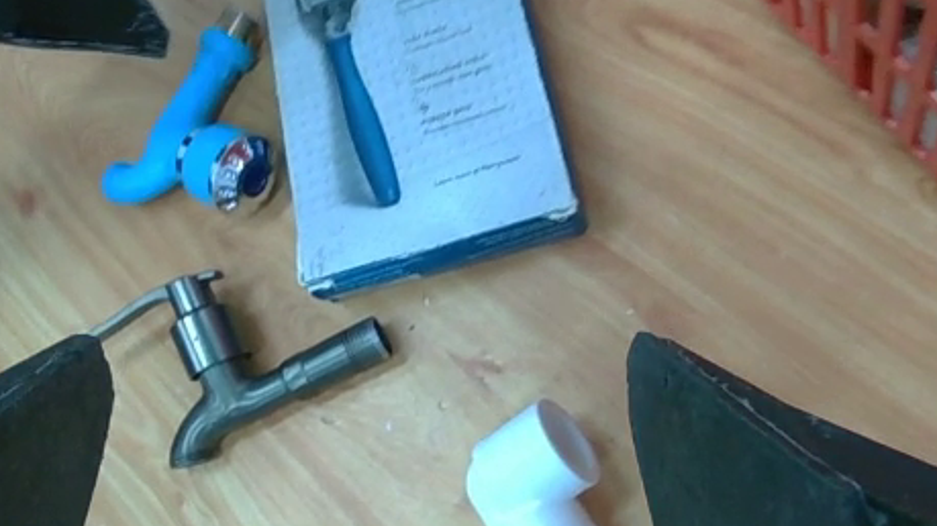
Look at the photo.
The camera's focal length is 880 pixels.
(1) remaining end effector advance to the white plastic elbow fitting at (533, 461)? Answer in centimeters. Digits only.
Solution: 5.1
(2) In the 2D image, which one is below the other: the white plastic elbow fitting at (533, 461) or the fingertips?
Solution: the white plastic elbow fitting at (533, 461)
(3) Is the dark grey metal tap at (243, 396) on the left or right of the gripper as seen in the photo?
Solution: left
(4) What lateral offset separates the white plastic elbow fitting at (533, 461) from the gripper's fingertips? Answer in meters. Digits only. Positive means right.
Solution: 0.060
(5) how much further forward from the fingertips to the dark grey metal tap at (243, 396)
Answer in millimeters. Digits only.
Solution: 106
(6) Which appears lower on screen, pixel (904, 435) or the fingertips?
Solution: pixel (904, 435)
